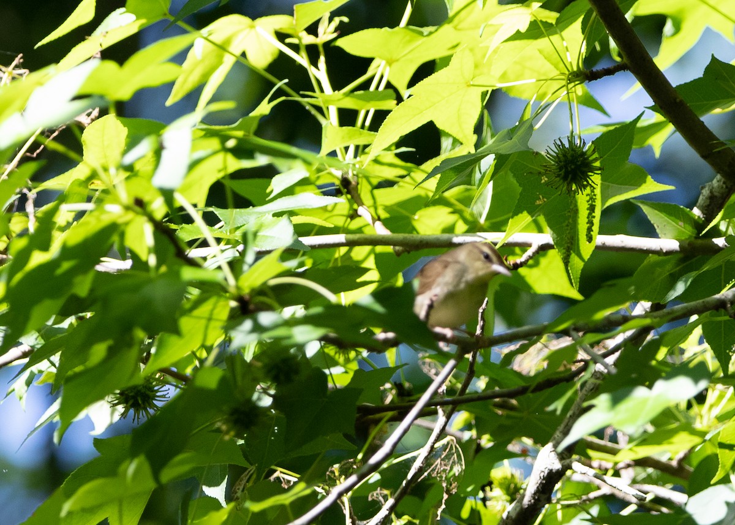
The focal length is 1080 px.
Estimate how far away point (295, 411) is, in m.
0.569
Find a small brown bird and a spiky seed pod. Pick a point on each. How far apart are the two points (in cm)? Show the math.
Small brown bird: at (456, 283), depth ≈ 57.9 cm
Spiky seed pod: at (140, 397), depth ≈ 68.8 cm
Offset across the image ≈ 20.7 cm
Depth offset = 68.8 − 57.9 = 10.9 cm
Straight-line distance = √(offset across the image² + depth offset²) = √(20.7² + 10.9²) = 23.4 cm
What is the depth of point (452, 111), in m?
0.692
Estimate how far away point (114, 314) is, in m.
0.448
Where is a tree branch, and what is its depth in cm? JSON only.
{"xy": [520, 242], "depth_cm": 67.8}
